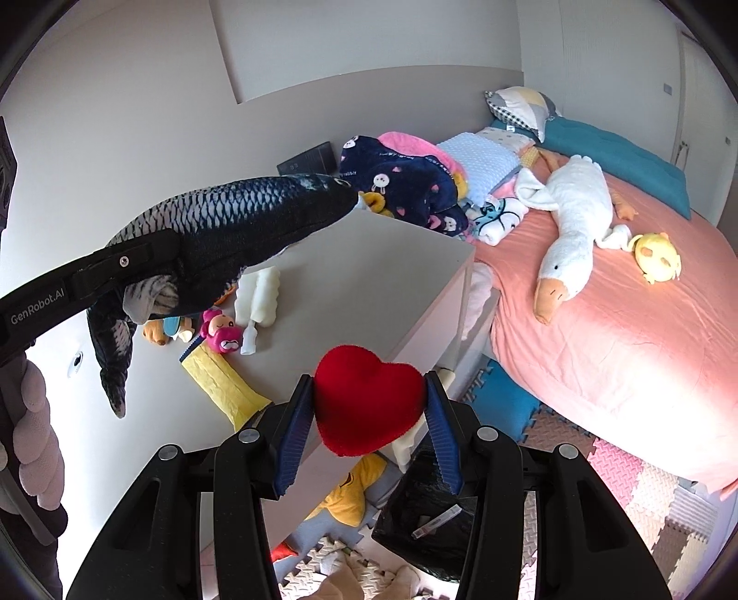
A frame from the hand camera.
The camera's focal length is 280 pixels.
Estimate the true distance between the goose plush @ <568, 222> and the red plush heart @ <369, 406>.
Approximately 84.3cm.
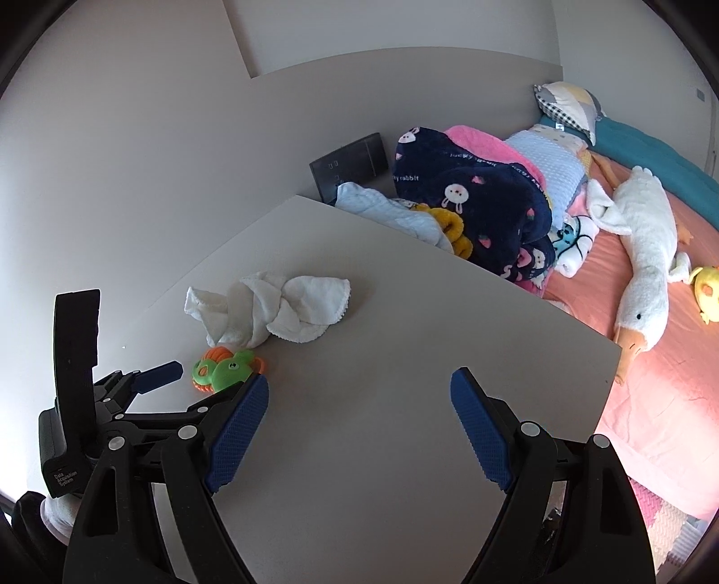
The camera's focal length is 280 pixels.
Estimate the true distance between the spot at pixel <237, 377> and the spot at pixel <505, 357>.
Approximately 20.2cm.
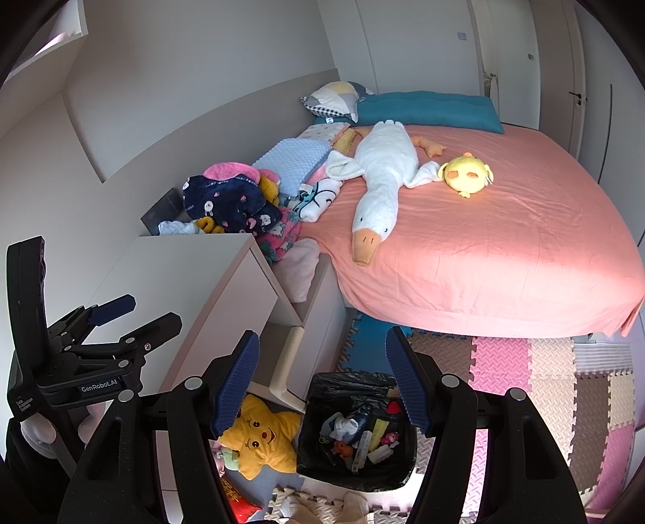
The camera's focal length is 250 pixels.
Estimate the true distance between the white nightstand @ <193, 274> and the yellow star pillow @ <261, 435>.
Approximately 67.2cm.
